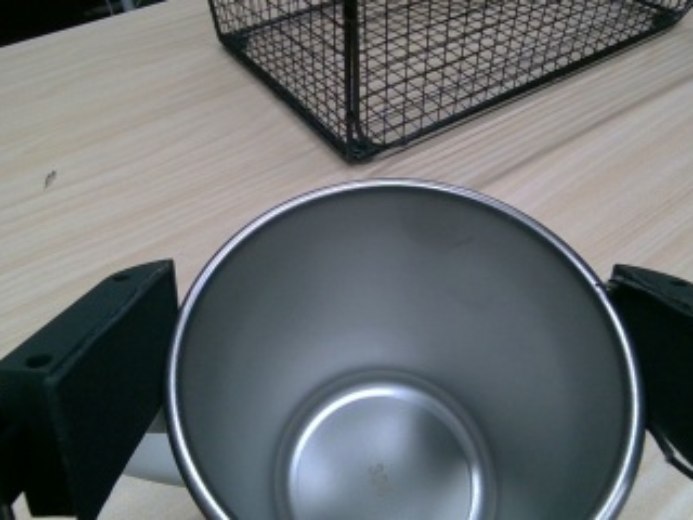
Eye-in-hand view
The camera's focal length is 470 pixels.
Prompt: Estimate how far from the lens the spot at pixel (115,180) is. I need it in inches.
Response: 11.1 in.

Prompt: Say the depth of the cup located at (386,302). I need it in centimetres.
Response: 11.1 cm.

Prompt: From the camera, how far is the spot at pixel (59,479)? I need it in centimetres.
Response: 6.2 cm.

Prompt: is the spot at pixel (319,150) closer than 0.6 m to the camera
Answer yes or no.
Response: Yes.

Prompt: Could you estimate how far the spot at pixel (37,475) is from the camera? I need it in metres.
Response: 0.062 m.

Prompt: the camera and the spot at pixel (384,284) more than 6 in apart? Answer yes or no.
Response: No.

